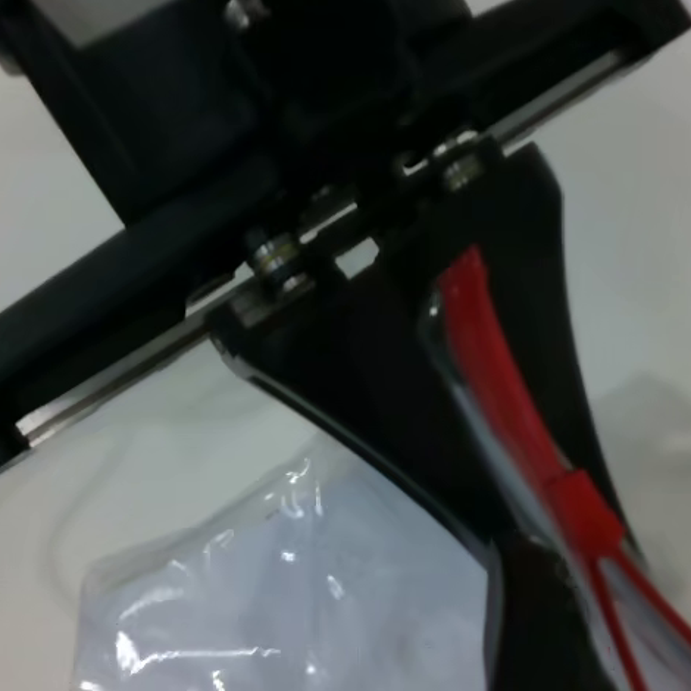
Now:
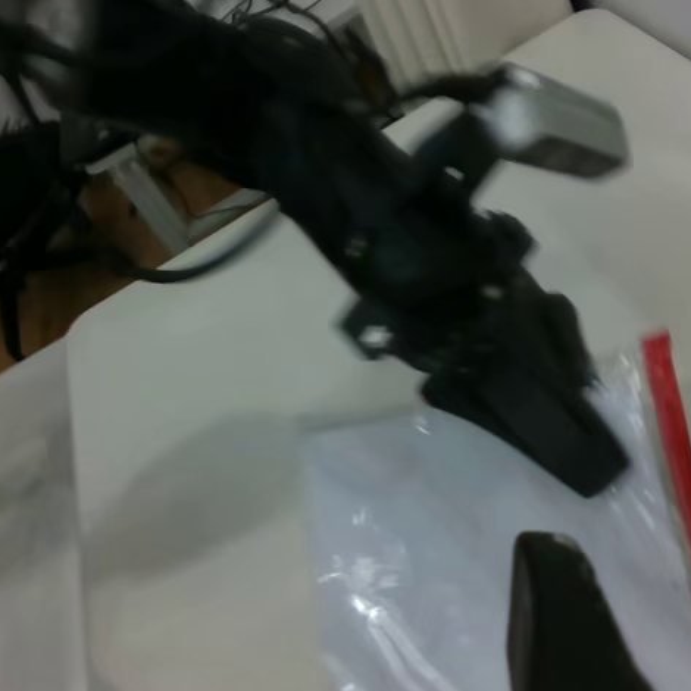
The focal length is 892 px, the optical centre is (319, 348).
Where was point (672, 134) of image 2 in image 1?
out of view
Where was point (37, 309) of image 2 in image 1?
out of view
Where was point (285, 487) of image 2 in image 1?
out of view
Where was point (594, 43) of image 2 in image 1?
out of view
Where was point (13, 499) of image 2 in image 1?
out of view
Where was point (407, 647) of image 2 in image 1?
out of view
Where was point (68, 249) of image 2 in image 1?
out of view
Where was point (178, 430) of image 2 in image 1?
out of view
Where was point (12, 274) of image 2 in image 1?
out of view
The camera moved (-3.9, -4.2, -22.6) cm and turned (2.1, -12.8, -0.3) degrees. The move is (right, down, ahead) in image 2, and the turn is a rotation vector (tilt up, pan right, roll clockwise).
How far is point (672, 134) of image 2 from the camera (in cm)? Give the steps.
In image 1: out of view, so can't triangulate
Estimated depth ~ 65.4 cm
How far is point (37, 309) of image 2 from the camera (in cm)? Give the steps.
In image 1: out of view, so can't triangulate
Estimated depth ~ 227.0 cm
